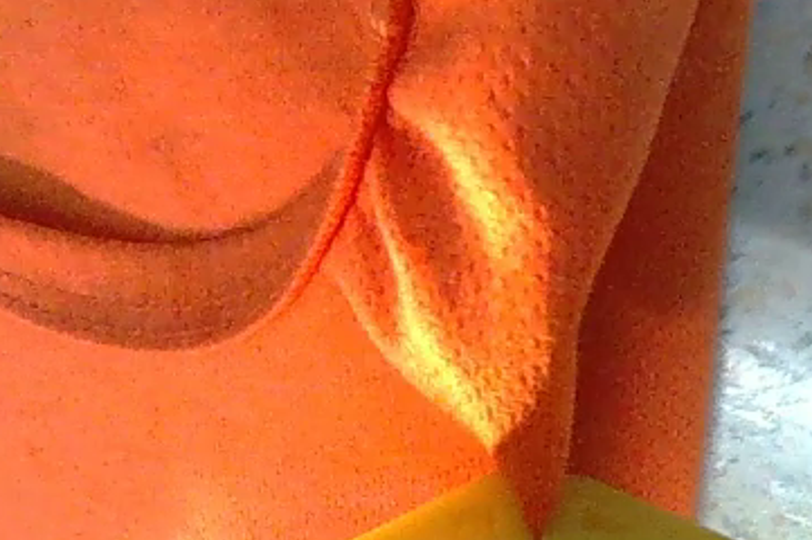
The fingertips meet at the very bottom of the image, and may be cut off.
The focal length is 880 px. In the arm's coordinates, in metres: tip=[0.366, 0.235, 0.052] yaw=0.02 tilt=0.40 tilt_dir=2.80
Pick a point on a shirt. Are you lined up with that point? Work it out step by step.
Shirt: pixel (212, 75)
Where the gripper would land: (621, 383)
Gap right in the image ~ -0.062 m
Gap up in the image ~ 0.039 m
Image right, in the arm's axes = (cos(yaw), sin(yaw)) = (cos(0.02), sin(0.02)) = (1.000, 0.020)
Image up, in the arm's axes = (-sin(yaw), cos(yaw)) = (-0.020, 1.000)
Move = gap right * image right + gap up * image up = -0.062 * (1.000, 0.020) + 0.039 * (-0.020, 1.000) = (-0.063, 0.038) m
Goal = tip + move = (0.366, 0.235) + (-0.063, 0.038) = (0.303, 0.273) m
Length of the move = sqrt((-0.063)**2 + 0.038**2) = 0.074 m
Lined up (within 0.02 m)? 0.074 >= 0.02, so no
